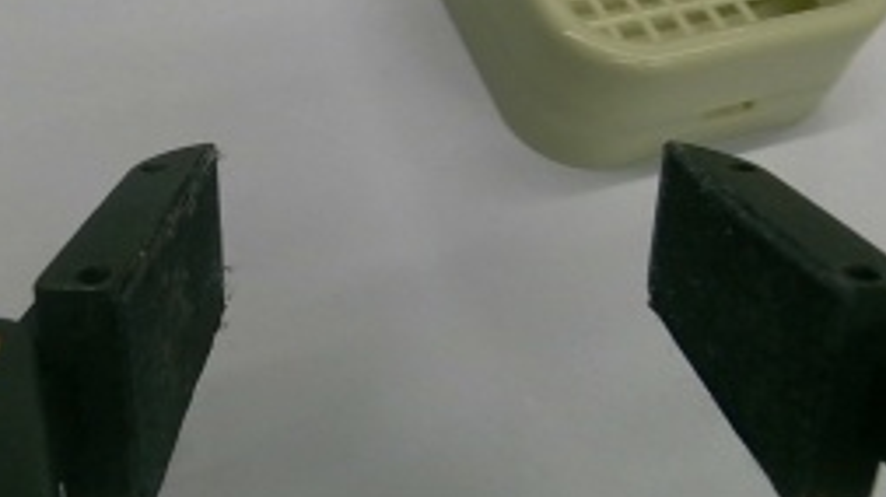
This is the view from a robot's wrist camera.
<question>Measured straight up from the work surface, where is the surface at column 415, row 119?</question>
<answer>0.00 metres.</answer>
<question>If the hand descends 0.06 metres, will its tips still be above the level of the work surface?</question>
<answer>No.</answer>
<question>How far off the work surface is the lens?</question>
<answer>0.14 metres.</answer>
